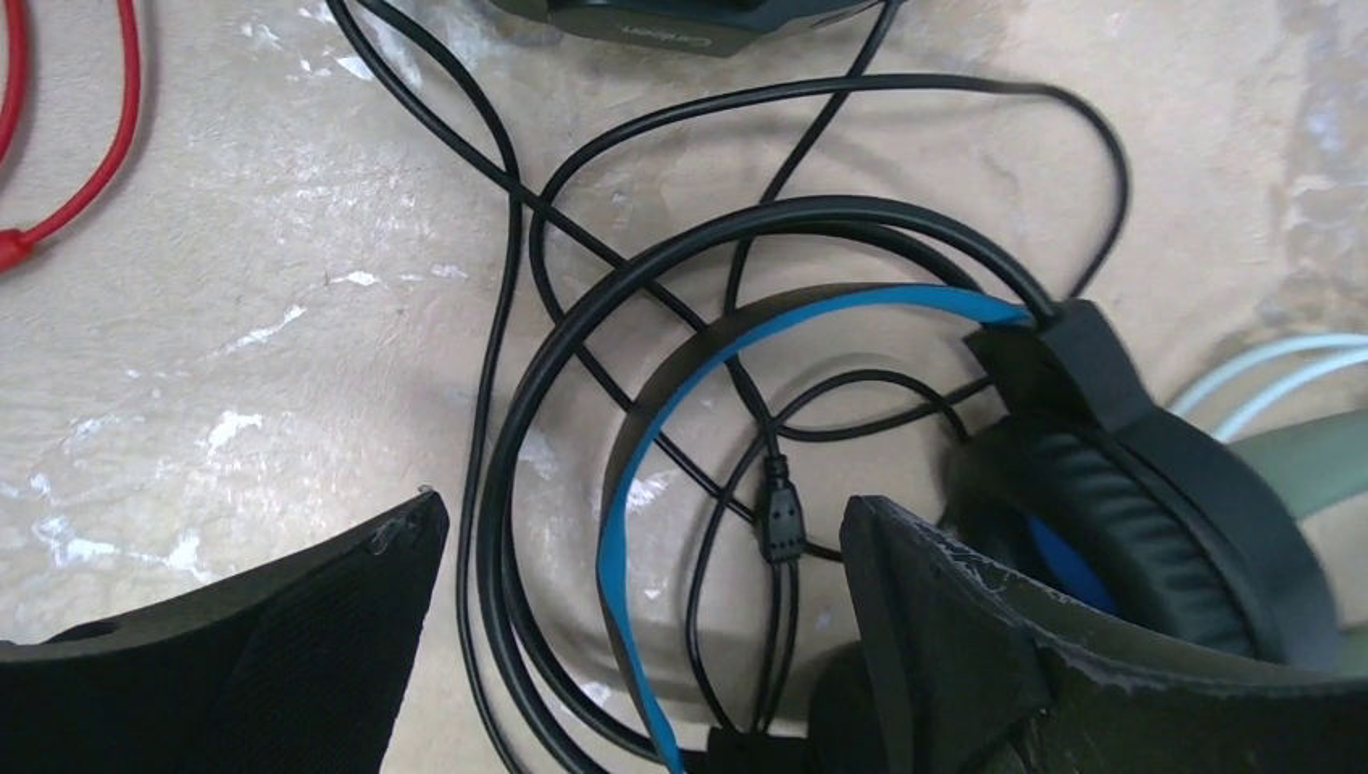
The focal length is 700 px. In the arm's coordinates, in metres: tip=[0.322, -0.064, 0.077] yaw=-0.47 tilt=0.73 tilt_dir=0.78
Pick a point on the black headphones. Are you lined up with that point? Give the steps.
Black headphones: at (1130, 468)
Spot straight below the gripper: (621, 462)
Gap right in the image ≈ 0.118 m
Gap up in the image ≈ 0.003 m
Image right, in the arm's axes = (cos(yaw), sin(yaw)) = (cos(-0.47), sin(-0.47)) = (0.892, -0.453)
Image up, in the arm's axes = (-sin(yaw), cos(yaw)) = (0.453, 0.892)
Move = gap right × image right + gap up × image up = 0.118 × (0.892, -0.453) + 0.003 × (0.453, 0.892) = (0.107, -0.051) m
New position = tip + move = (0.322, -0.064) + (0.107, -0.051) = (0.429, -0.115) m
Distance to move = √(0.107² + (-0.051)²) = 0.119 m
Lined up (within 0.02 m)? 0.119 ≥ 0.02, so no
